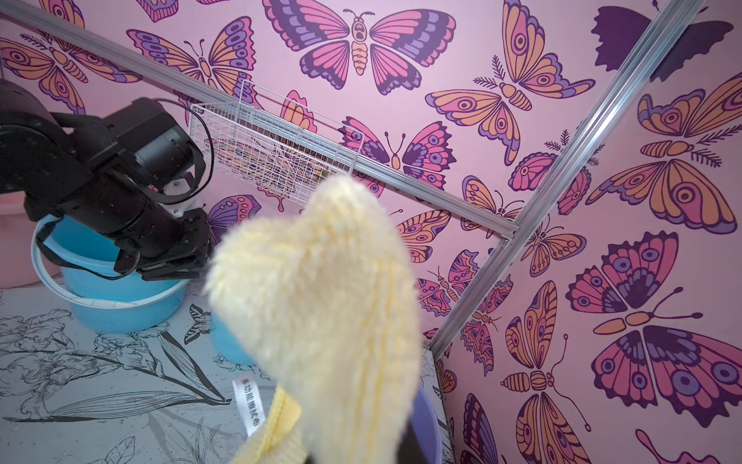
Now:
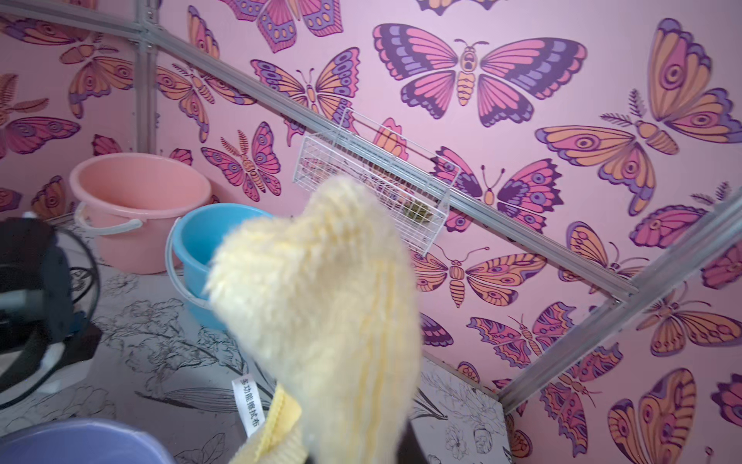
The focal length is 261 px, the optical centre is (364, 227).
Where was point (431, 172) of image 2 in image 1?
[341, 142]
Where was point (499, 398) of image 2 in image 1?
[430, 347]
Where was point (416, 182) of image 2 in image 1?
[327, 152]
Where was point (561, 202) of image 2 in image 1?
[454, 160]
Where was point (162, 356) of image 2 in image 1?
[44, 373]
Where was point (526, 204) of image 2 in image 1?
[427, 165]
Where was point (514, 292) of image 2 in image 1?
[428, 248]
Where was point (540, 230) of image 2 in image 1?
[442, 187]
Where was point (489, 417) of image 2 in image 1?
[421, 364]
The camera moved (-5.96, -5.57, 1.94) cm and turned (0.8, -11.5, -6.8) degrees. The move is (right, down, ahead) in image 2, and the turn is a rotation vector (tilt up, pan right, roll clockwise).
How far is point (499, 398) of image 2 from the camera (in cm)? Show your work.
Same point in image 1: (430, 347)
Lens distortion: small, but non-square pixels can throw off triangulation
Depth by eye ≈ 71.8 cm
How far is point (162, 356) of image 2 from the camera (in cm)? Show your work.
Same point in image 1: (44, 373)
Lens distortion: small, but non-square pixels can throw off triangulation
Depth by eye ≈ 47.0 cm
